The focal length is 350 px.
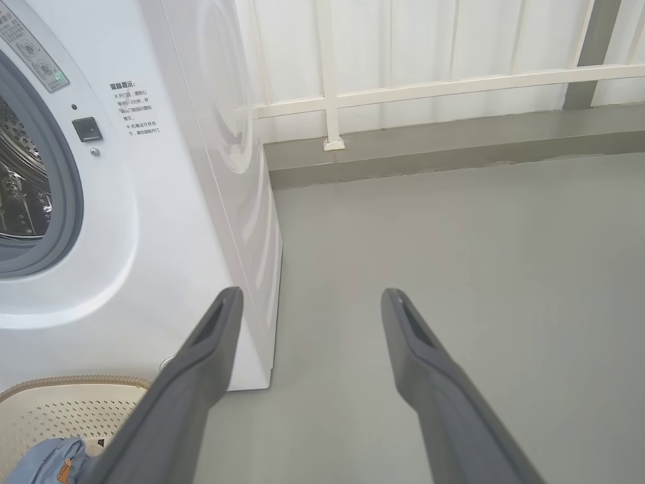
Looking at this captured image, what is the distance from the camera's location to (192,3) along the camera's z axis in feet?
1.097

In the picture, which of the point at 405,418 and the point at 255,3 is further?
the point at 255,3

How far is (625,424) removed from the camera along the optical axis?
47.5 centimetres

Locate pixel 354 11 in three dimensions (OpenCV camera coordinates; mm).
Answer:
(86, -621, 953)

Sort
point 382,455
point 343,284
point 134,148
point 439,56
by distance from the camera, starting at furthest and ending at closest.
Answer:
point 439,56 → point 343,284 → point 382,455 → point 134,148

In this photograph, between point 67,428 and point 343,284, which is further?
point 343,284

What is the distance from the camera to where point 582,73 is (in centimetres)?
104.3

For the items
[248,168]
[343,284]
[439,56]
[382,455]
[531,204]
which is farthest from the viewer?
[439,56]

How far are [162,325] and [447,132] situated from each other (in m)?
1.027

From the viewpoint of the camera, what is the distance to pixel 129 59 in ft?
0.864

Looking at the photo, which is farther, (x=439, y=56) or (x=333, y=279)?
(x=439, y=56)

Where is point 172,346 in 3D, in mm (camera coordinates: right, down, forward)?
(-206, 144, 474)

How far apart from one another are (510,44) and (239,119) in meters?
0.904

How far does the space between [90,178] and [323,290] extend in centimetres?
48.1

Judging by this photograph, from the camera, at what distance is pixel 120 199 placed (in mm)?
352

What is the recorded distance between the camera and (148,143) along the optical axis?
304 millimetres

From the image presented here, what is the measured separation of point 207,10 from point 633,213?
939 millimetres

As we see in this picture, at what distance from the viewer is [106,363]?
491mm

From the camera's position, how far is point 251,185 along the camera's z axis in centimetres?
55.5

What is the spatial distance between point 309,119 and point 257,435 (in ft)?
3.047

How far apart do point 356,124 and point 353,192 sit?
32.0cm

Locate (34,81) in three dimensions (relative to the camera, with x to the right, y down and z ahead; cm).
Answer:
(-24.7, -13.8, 28.3)

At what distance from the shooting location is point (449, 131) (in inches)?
45.40
